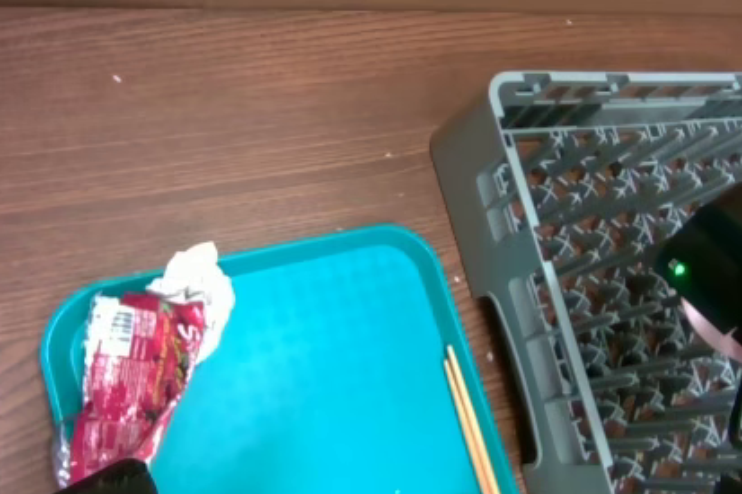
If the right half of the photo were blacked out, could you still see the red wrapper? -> Yes
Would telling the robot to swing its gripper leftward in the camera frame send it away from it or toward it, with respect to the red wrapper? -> Toward it
